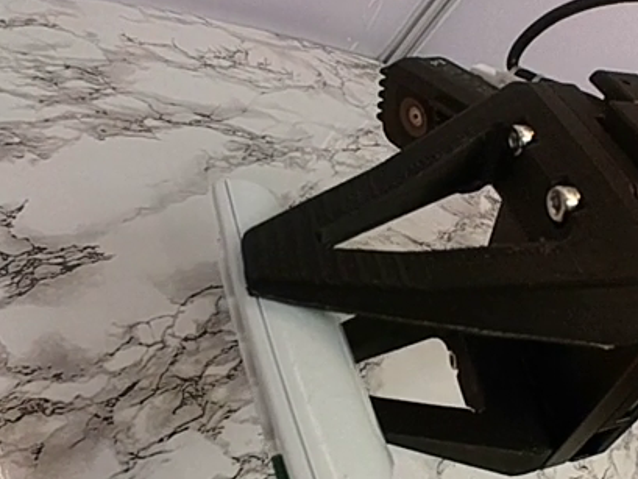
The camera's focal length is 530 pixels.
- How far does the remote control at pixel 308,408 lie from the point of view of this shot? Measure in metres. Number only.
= 0.087
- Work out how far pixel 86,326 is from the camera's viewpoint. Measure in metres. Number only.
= 0.228
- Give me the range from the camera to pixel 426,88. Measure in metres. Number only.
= 0.175
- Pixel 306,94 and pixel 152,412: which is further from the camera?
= pixel 306,94
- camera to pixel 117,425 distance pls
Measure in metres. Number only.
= 0.203
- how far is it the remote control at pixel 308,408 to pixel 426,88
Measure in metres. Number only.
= 0.126
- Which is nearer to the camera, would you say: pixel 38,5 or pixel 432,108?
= pixel 432,108
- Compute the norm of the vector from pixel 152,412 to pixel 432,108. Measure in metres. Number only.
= 0.170
